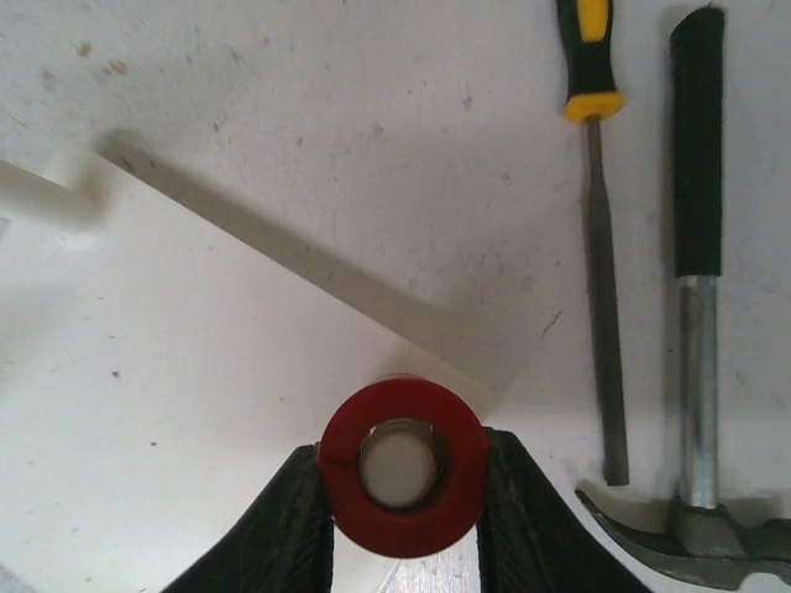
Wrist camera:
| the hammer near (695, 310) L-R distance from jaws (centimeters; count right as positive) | +8.9 |
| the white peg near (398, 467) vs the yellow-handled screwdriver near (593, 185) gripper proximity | white peg |
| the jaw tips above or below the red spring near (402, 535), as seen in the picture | above |
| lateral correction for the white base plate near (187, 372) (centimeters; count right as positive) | -6.5 |
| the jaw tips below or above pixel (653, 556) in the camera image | above |
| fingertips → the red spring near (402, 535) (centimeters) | 1.5 |
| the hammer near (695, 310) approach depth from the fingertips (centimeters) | 5.6 |
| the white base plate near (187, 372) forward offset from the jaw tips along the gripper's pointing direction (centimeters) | 5.0 |
